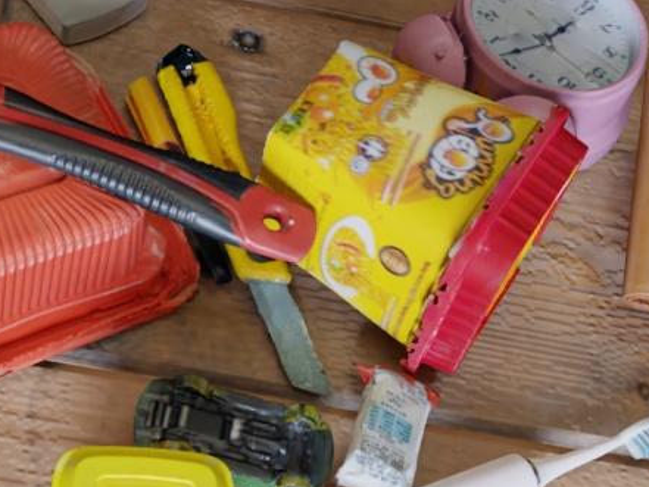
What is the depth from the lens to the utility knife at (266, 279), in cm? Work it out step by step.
Edge pixels: (176, 46), (318, 397)
True size across the line of sight ≈ 18.9 cm
Size in the image = √((318 - 176)² + (397 - 46)²) = 379 px
Focal length ≈ 1350 px
Depth = focal length · true size / size in the image = 1350 · 18.9 / 379 = 67.3 cm
